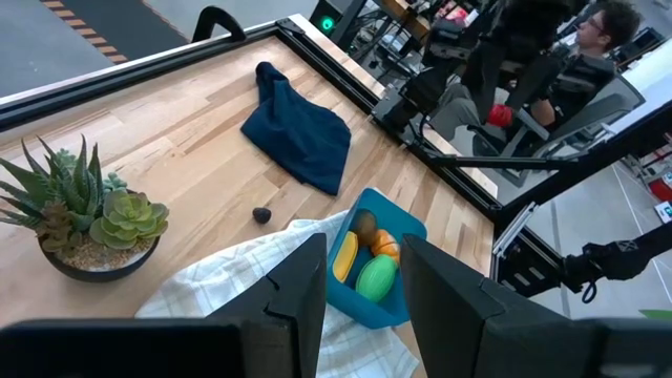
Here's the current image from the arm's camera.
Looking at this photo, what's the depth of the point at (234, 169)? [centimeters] ~53.9 centimetres
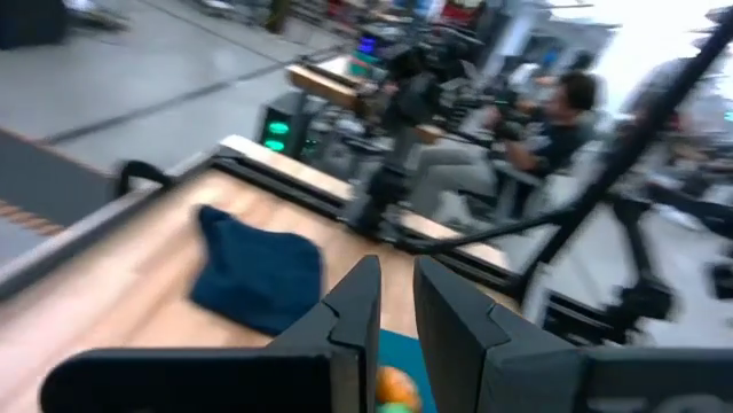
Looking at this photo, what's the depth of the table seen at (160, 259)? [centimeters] ~55.5 centimetres
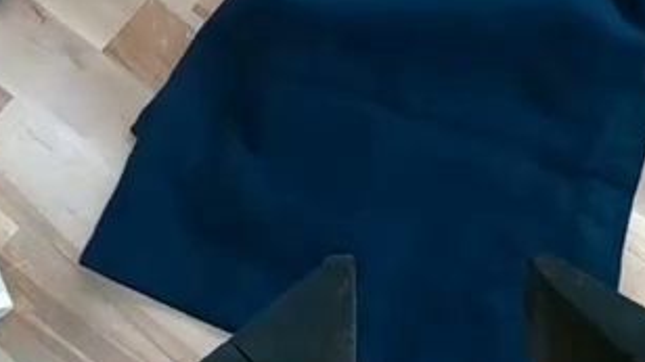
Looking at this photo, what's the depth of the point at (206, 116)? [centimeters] ~32.6 centimetres
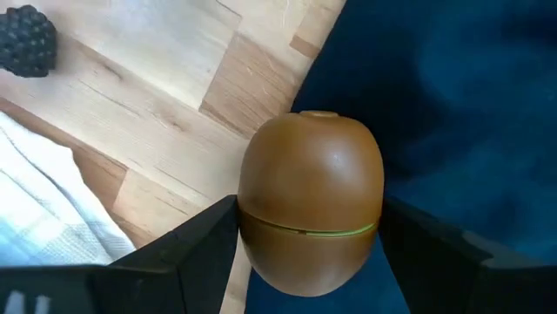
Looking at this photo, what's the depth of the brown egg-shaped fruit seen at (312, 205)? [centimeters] ~8.4 centimetres
